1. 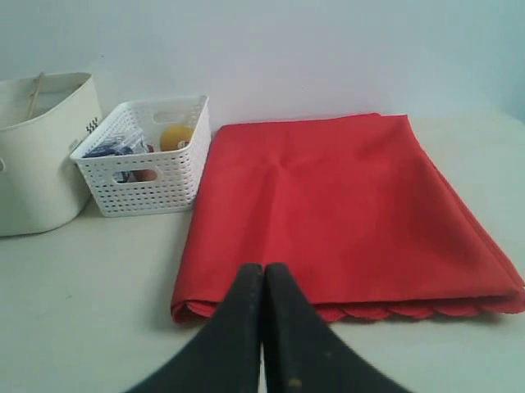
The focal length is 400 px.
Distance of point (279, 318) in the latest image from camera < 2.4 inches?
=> no
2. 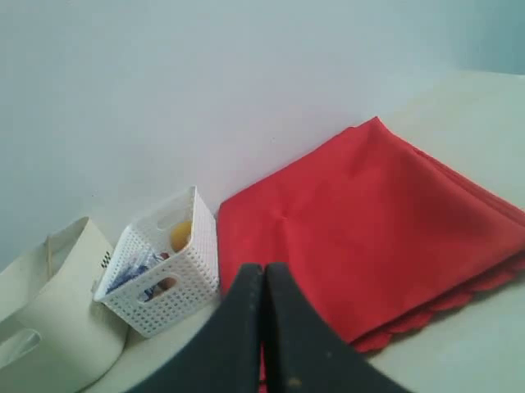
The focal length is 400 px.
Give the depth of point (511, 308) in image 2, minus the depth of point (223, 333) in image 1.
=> 8.8 inches
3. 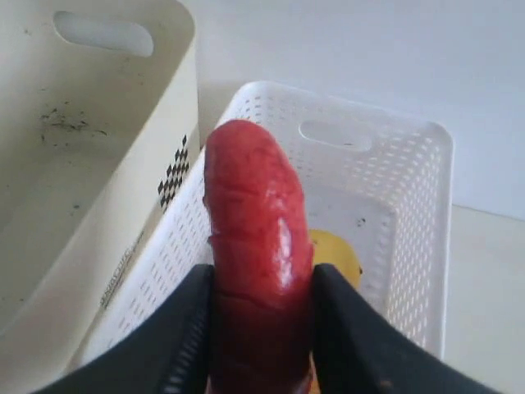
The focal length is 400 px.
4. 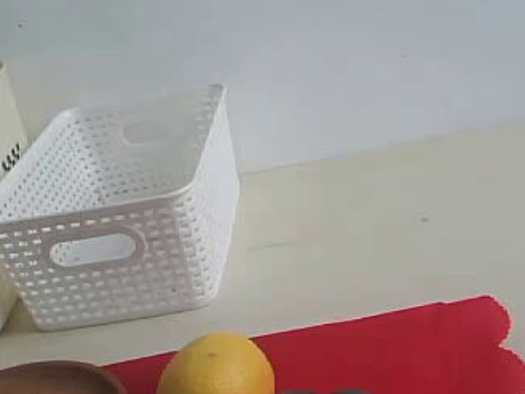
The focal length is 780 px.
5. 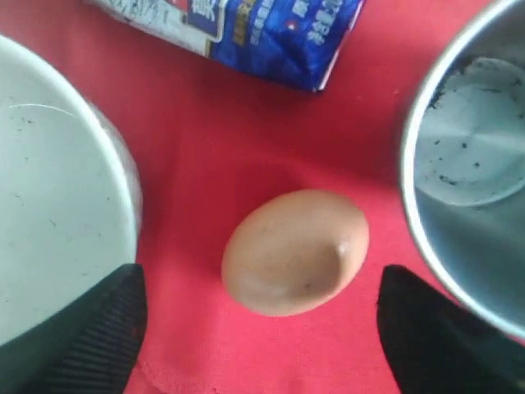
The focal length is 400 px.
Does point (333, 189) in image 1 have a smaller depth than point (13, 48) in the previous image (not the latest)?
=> yes
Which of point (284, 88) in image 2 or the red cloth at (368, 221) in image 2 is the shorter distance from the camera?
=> the red cloth at (368, 221) in image 2
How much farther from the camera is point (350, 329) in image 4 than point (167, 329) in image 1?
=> 3.7 inches
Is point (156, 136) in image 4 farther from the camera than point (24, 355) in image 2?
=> yes
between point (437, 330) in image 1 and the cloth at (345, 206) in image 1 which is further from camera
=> the cloth at (345, 206) in image 1
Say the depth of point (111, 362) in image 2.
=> 20.2 inches
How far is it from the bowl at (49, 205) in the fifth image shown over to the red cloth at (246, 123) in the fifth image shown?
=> 3.8 inches
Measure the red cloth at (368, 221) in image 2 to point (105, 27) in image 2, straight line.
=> 17.7 inches
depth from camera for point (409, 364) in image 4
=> 16.1 inches
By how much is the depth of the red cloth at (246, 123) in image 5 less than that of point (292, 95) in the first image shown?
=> 20.0 inches
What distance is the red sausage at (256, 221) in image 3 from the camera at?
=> 3.6 inches
